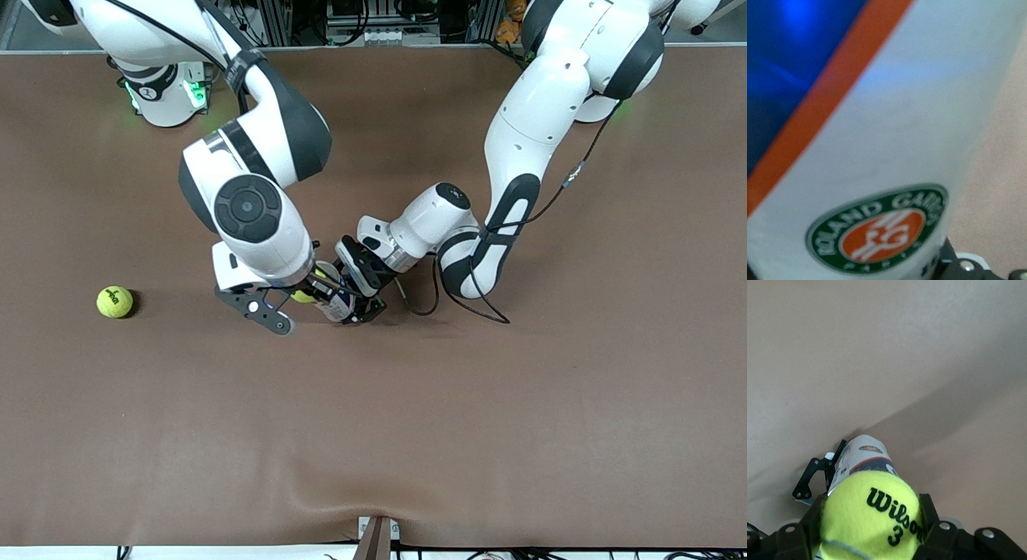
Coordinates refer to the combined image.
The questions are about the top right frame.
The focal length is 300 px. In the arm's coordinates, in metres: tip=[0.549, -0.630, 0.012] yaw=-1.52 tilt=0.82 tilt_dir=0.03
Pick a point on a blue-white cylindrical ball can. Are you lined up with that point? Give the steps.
Blue-white cylindrical ball can: at (874, 119)
Where the gripper would land if it went straight down: (850, 251)
Gap right in the picture ≈ 0.011 m
Gap up in the picture ≈ -0.027 m (measured parallel to the ground, though from here the point appears above the landing spot)
Picture right, in the arm's axes = (cos(yaw), sin(yaw)) = (cos(-1.52), sin(-1.52)) = (0.051, -0.999)
Picture up, in the arm's axes = (-sin(yaw), cos(yaw)) = (0.999, 0.051)
Move = gap right × picture right + gap up × picture up = 0.011 × (0.051, -0.999) + (-0.027) × (0.999, 0.051) = (-0.026, -0.012) m
Target = tip + move = (0.549, -0.630) + (-0.026, -0.012) = (0.523, -0.642) m
Length of the move = √((-0.026)² + (-0.012)²) = 0.029 m
Lined up (within 0.02 m)? 0.029 ≥ 0.02, so no
